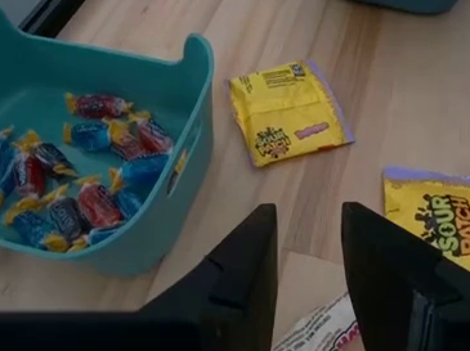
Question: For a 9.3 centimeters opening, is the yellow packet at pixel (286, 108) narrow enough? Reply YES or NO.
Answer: YES.

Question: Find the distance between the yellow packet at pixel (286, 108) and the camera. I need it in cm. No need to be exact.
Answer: 29 centimeters.

